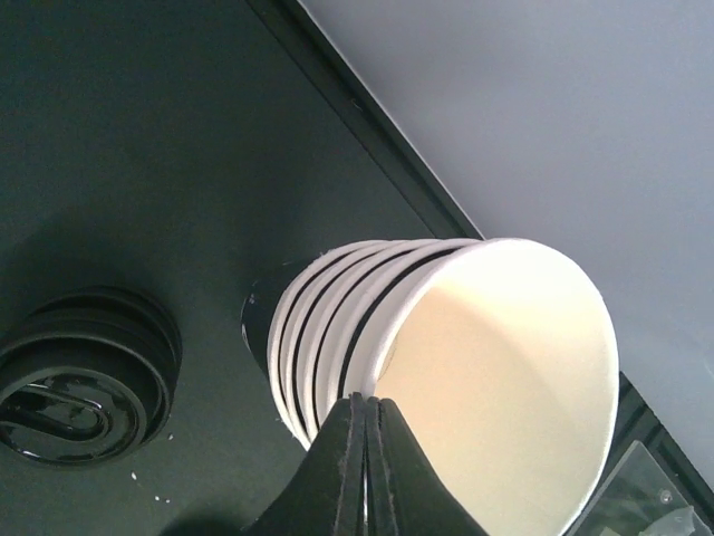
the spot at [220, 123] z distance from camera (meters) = 0.283
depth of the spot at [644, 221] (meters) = 0.255
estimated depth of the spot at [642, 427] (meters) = 0.406
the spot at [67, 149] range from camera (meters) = 0.255
